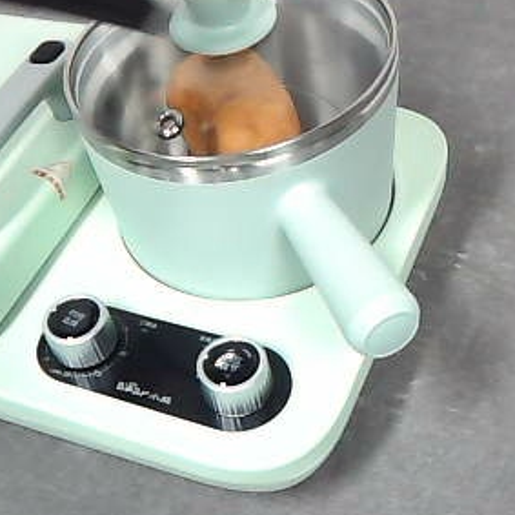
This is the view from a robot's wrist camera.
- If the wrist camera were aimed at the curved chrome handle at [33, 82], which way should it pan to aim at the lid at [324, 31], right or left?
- right
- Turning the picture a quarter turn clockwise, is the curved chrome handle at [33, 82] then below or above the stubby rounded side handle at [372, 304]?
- above
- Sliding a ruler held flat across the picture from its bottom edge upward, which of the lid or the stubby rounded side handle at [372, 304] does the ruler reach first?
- the stubby rounded side handle
